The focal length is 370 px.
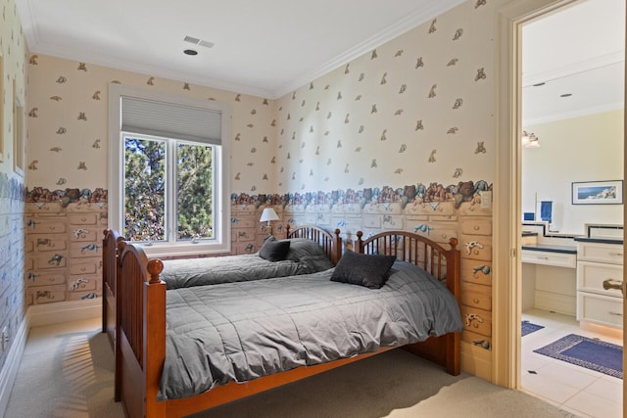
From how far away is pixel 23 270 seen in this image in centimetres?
330

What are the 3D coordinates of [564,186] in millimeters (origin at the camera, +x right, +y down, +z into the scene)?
(3402, -305, 4949)

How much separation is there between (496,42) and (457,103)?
46 cm

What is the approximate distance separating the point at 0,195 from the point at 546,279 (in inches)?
202

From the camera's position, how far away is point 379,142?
134 inches

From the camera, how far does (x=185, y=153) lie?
4531 mm

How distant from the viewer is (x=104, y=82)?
3934 millimetres

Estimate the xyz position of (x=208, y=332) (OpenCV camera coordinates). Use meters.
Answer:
(-0.48, 0.56, 1.67)

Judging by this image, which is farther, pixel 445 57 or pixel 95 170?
pixel 95 170

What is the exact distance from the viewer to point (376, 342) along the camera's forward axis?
211cm

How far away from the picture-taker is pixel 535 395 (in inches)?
92.2

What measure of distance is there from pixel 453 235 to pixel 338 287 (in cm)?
96

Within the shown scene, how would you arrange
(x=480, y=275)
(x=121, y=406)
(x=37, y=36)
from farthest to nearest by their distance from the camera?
(x=37, y=36)
(x=480, y=275)
(x=121, y=406)

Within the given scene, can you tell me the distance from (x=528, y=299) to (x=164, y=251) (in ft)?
14.2

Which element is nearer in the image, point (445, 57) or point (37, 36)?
point (445, 57)

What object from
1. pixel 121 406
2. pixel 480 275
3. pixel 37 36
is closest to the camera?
pixel 121 406

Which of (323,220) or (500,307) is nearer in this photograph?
(500,307)

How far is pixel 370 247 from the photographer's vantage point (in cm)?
344

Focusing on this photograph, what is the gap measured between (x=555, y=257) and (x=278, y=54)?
3710 mm

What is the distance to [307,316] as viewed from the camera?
6.51 feet

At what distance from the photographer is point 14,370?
2498 millimetres

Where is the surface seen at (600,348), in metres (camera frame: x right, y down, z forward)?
(2.47, 1.20, 3.15)

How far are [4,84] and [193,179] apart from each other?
93.5 inches
